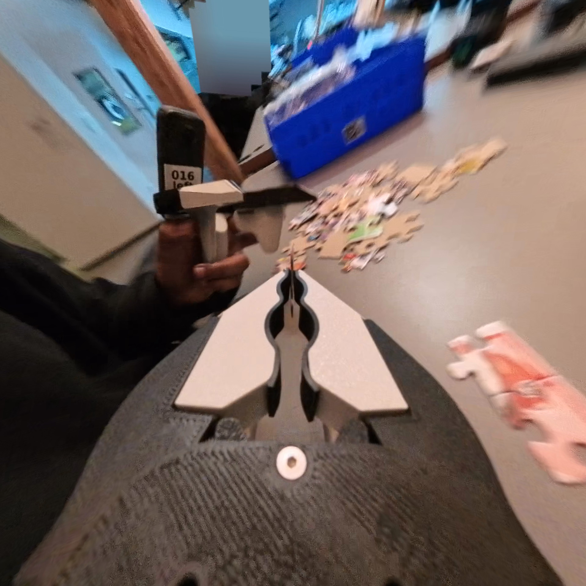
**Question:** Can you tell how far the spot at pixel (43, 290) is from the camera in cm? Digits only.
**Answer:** 27.7

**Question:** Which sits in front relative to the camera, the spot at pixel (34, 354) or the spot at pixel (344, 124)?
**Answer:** spot at pixel (34, 354)

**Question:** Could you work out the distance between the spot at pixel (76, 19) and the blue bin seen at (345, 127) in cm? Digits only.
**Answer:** 560.4

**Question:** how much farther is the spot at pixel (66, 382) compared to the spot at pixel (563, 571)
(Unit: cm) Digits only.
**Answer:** 13.4

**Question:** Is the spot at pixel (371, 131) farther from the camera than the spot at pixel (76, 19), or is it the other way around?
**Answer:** spot at pixel (76, 19)

